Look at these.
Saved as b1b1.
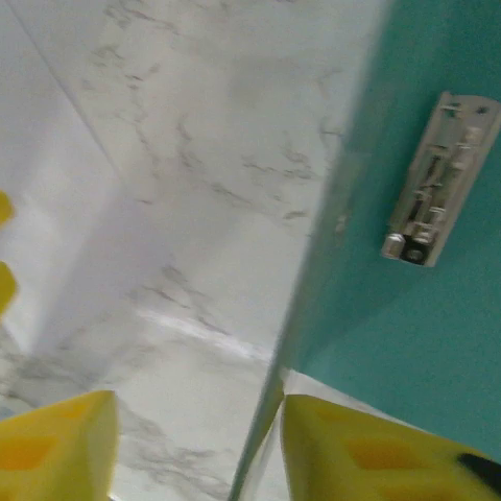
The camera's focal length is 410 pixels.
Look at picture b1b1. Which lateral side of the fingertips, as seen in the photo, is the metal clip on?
right
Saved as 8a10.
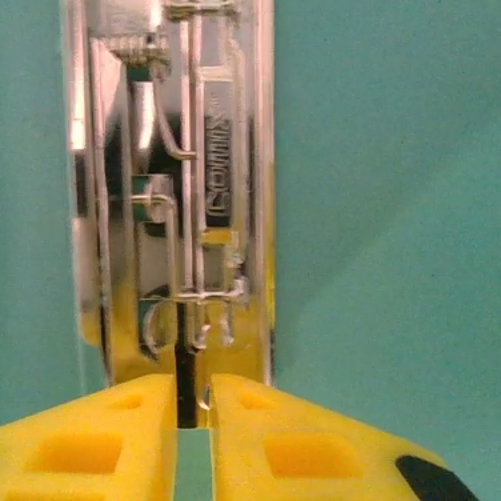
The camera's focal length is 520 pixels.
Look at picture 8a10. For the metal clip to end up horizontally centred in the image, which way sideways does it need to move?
right
